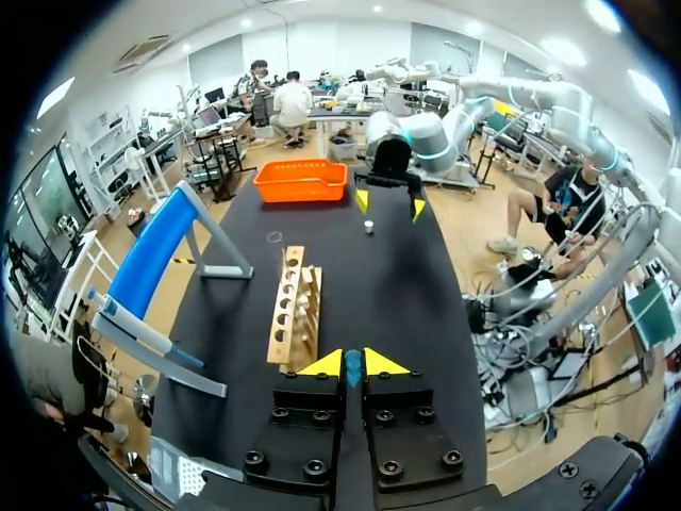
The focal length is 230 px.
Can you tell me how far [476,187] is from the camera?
214.8 cm

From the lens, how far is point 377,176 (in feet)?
1.36

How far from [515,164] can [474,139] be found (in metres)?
0.99

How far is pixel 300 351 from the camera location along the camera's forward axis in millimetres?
388

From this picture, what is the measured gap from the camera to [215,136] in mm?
1448

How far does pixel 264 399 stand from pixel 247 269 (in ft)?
0.97

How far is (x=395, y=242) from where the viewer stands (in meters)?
0.59

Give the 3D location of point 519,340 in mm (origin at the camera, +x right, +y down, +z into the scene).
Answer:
(955, 419, 977)

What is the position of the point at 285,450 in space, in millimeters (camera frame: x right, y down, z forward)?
(-20, 56, 49)

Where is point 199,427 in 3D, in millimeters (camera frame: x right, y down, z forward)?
(-298, 314, 280)

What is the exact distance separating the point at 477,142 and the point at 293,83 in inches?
137.52

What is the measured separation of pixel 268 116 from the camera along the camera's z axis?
353.1 cm

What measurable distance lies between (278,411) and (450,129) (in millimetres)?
684

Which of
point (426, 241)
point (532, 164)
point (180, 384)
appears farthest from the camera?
point (532, 164)

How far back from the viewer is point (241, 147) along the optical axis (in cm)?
260.1

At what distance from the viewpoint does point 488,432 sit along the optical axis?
2.617 feet

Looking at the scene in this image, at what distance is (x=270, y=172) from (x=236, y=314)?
0.53 m

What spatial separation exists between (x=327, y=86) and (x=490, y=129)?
2.75m

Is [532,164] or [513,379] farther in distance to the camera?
[532,164]

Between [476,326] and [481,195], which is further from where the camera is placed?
[481,195]

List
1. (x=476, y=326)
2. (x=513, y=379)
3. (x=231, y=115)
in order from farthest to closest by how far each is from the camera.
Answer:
(x=231, y=115), (x=476, y=326), (x=513, y=379)

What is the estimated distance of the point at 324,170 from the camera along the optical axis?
744 mm

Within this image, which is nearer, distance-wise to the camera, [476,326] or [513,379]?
[513,379]
